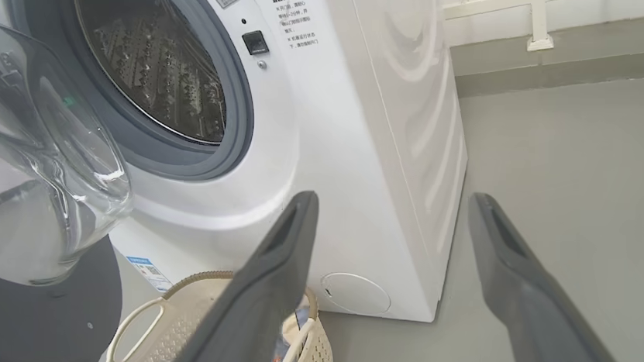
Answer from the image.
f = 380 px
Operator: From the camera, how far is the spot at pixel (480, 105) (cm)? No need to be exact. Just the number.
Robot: 104
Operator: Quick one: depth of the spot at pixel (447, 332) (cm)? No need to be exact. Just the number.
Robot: 55
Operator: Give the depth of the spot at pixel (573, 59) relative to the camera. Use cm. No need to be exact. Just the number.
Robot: 92
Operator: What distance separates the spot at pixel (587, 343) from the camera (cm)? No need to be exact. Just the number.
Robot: 6
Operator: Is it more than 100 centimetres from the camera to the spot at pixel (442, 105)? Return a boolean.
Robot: False
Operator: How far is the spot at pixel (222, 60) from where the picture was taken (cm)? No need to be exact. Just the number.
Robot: 41
